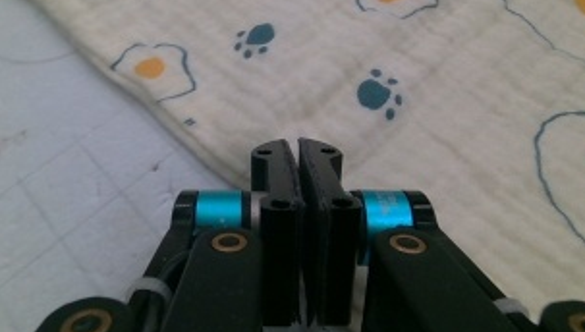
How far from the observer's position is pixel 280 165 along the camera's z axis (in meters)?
0.092

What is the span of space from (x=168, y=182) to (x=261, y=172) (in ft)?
0.121

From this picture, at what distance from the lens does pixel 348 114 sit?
13.3 cm

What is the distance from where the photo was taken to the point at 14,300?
0.328 feet

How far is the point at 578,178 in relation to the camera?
4.92 inches

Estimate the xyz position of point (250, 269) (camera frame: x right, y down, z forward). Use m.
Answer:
(-0.007, 0.016, 0.064)

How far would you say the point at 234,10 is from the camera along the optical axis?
15.4 centimetres

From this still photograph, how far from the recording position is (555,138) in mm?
131

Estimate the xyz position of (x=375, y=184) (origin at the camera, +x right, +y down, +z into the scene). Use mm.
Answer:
(23, 5, 121)

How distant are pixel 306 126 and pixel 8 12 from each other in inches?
4.92

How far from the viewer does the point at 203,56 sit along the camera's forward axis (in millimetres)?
142

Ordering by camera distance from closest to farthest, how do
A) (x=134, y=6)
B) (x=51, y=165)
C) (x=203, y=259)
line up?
(x=203, y=259)
(x=51, y=165)
(x=134, y=6)

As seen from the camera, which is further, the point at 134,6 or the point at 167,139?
the point at 134,6

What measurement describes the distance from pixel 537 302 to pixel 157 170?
104 mm

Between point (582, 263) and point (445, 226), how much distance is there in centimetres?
3.4

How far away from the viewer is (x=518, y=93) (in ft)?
0.458

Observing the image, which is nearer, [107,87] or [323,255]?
[323,255]

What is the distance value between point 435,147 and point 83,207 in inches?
4.06

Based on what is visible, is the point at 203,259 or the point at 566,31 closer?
the point at 203,259

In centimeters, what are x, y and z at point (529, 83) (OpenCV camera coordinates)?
(7.6, -2.6, 14.1)

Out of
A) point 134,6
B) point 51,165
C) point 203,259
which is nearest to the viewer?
point 203,259

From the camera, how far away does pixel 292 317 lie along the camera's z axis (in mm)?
81

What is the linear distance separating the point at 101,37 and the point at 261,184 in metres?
0.095
